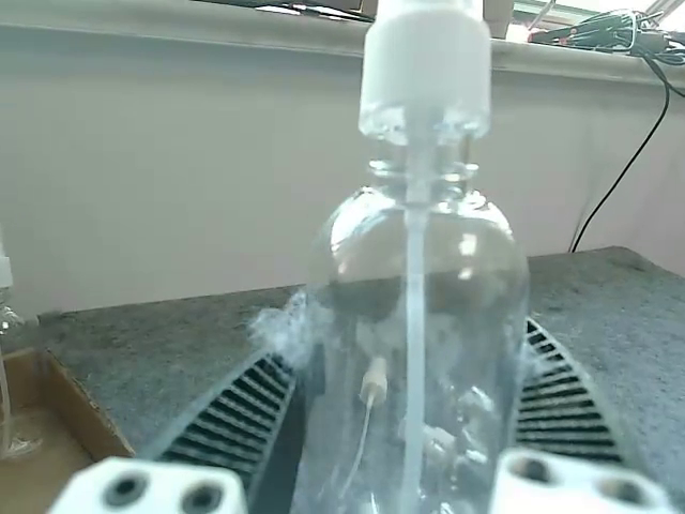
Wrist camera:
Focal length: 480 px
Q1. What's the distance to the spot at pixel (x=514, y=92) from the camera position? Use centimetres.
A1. roughly 55.1 centimetres

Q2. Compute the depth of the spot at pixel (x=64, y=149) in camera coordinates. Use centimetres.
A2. roughly 39.4 centimetres

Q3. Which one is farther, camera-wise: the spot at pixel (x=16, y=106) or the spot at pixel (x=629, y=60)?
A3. the spot at pixel (x=629, y=60)

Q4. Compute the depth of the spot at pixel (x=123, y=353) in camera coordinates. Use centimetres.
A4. roughly 40.1 centimetres

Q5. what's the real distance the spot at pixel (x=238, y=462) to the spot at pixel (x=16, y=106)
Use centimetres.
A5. roughly 39.4 centimetres

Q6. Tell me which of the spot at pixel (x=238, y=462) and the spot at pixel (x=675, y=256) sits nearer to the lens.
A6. the spot at pixel (x=238, y=462)

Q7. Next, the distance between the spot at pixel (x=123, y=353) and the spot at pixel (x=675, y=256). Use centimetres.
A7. roughly 83.5 centimetres

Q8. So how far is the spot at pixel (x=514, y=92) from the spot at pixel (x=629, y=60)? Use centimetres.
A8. roughly 16.7 centimetres

